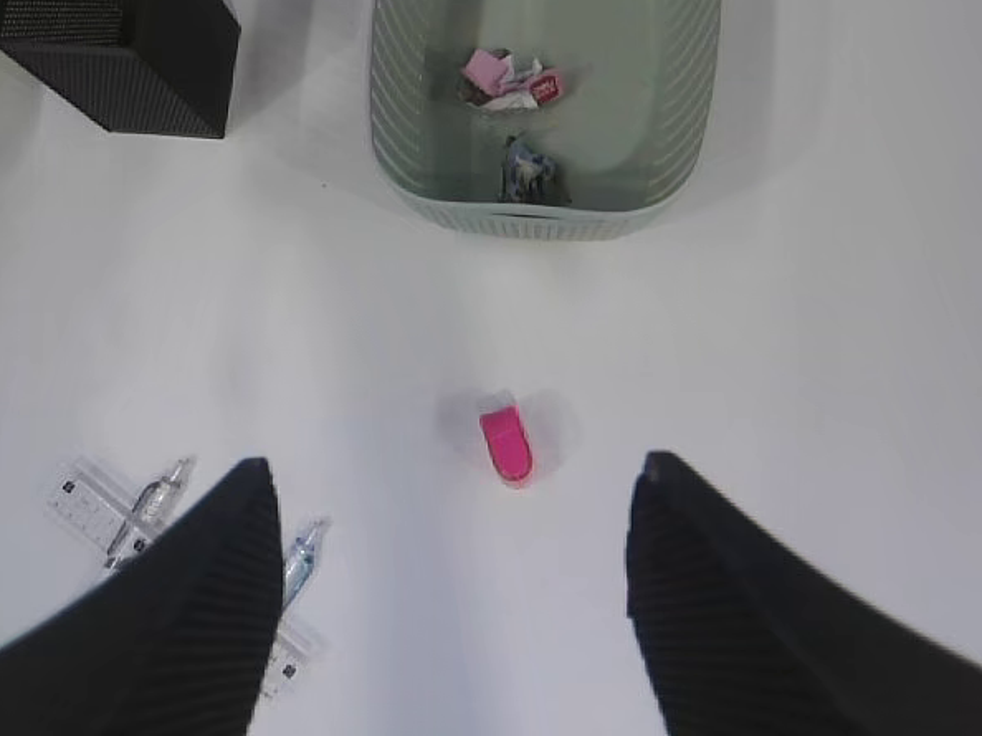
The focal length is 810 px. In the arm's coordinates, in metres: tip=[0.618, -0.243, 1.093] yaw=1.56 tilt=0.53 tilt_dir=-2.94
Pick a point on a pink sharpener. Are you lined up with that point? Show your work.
Pink sharpener: pixel (503, 425)
Going straight down, the gripper lands at: (507, 411)
Offset right in the image: about -0.002 m
Offset up in the image: about -0.007 m
Image right, in the arm's axes = (cos(yaw), sin(yaw)) = (cos(1.56), sin(1.56)) = (0.011, 1.000)
Image up, in the arm's axes = (-sin(yaw), cos(yaw)) = (-1.000, 0.011)
Move = offset right * image right + offset up * image up = -0.002 * (0.011, 1.000) + (-0.007) * (-1.000, 0.011) = (0.007, -0.002) m
Target = tip + move = (0.618, -0.243) + (0.007, -0.002) = (0.625, -0.245) m
Length of the move = sqrt(0.007^2 + (-0.002)^2) = 0.007 m
Lined up (within 0.02 m)? 0.007 < 0.02, so yes
